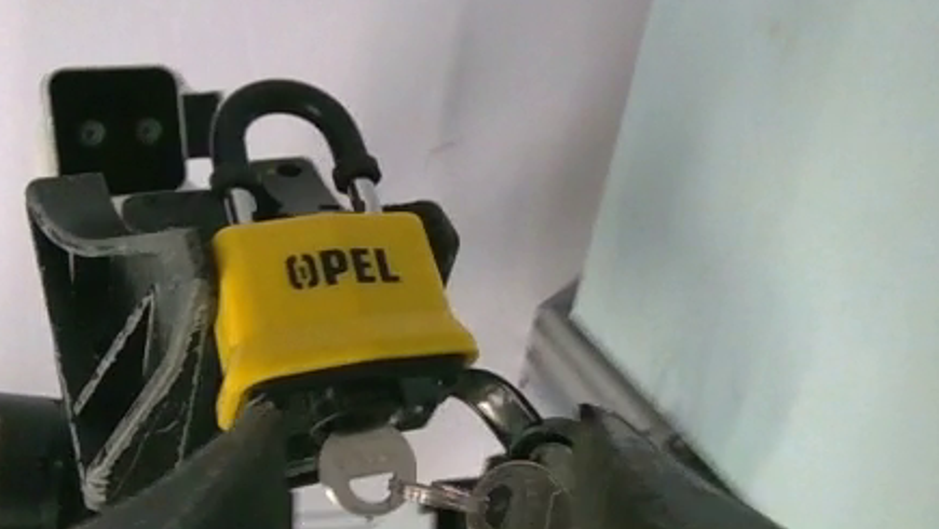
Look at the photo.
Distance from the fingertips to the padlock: 1.4 inches.
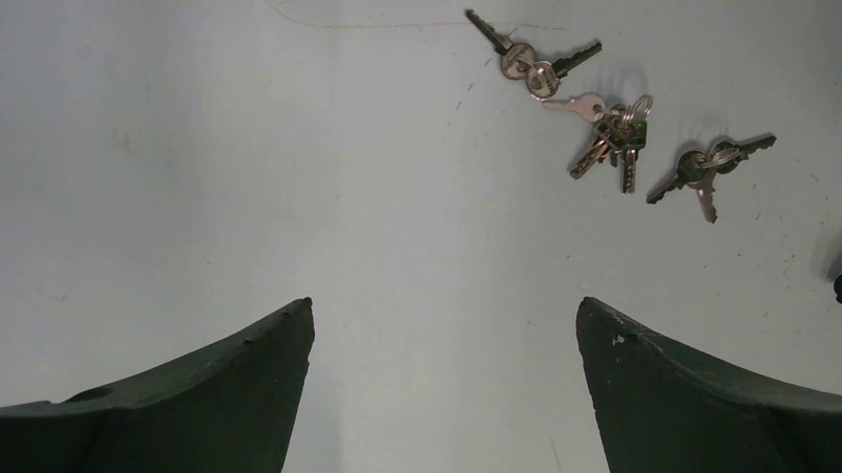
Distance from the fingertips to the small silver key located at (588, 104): 6.0 inches.
